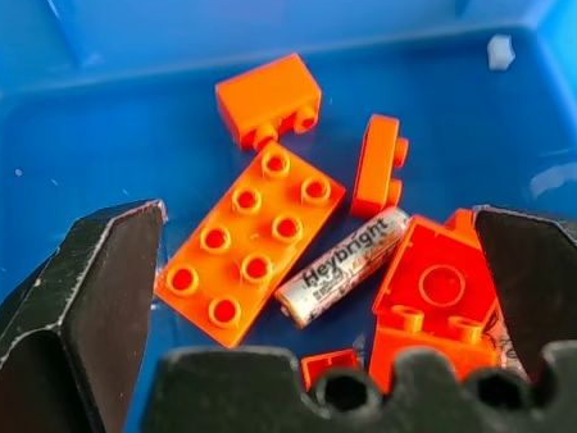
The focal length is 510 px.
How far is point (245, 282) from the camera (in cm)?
14.9
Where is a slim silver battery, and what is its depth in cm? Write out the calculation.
Pixel: (326, 281)
Endpoints: (285, 312), (408, 217)
Size in the image = sqrt((408 - 285)^2 + (312 - 217)^2) = 155 px
Physical size ≈ 4.9 cm
Depth = focal length * physical size / size in the image = 510 * 4.9 / 155 = 16.1 cm
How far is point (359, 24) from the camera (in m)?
0.184
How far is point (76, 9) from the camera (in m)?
0.153
